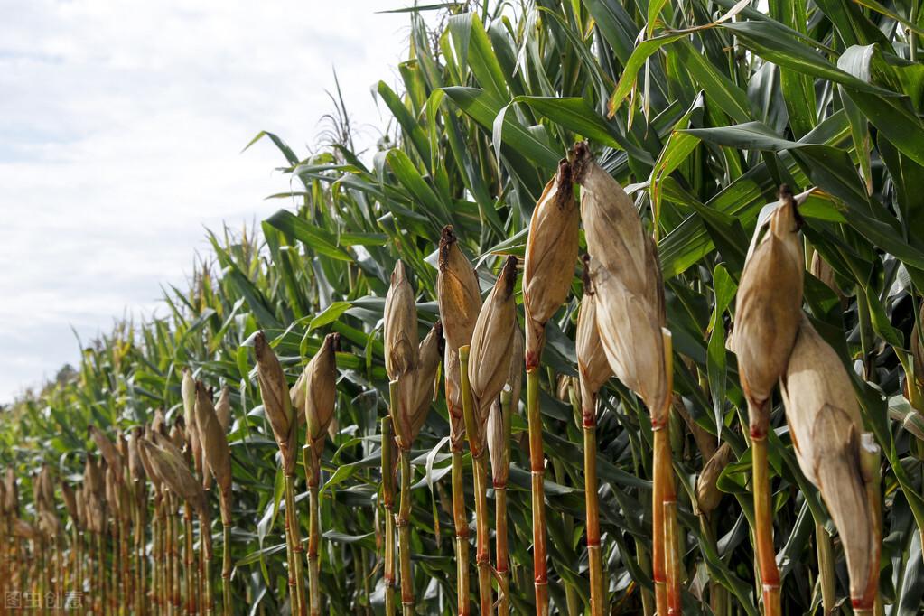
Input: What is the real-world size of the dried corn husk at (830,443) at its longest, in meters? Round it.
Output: 0.3
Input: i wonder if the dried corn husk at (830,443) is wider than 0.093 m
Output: No
